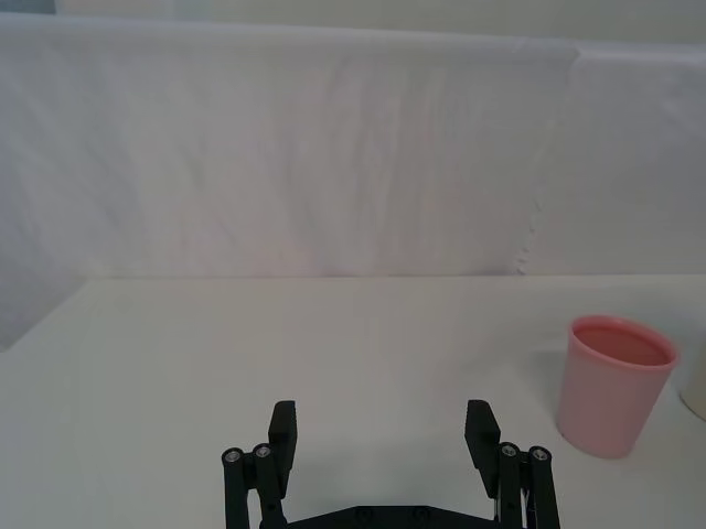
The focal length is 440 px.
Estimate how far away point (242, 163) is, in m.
0.54
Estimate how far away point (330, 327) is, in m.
0.49
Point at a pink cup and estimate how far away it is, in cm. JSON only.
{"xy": [612, 387], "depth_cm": 30.5}
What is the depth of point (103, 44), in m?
0.46
